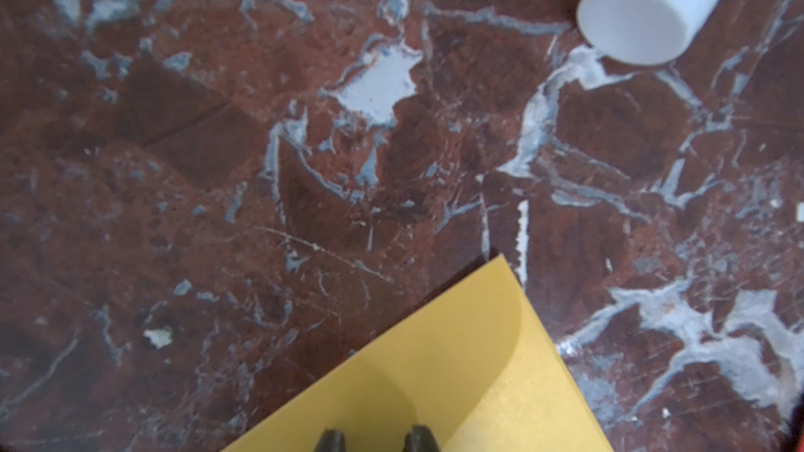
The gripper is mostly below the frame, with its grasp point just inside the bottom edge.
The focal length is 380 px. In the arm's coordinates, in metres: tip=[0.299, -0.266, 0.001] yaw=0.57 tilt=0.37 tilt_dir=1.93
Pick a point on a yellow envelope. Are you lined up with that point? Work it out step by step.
Yellow envelope: pixel (453, 424)
Where the gripper would land: (375, 440)
Error right in the image ≈ 0.020 m
Error up in the image ≈ 0.004 m
Image right, in the arm's axes = (cos(yaw), sin(yaw)) = (cos(0.57), sin(0.57)) = (0.842, 0.540)
Image up, in the arm's axes = (-sin(yaw), cos(yaw)) = (-0.540, 0.842)
Move = error right × image right + error up × image up = 0.020 × (0.842, 0.540) + 0.004 × (-0.540, 0.842) = (0.015, 0.014) m
Target = tip + move = (0.299, -0.266) + (0.015, 0.014) = (0.314, -0.252) m
Distance to move = √(0.015² + 0.014²) = 0.021 m
Lined up (within 0.02 m)? 0.021 ≥ 0.02, so no
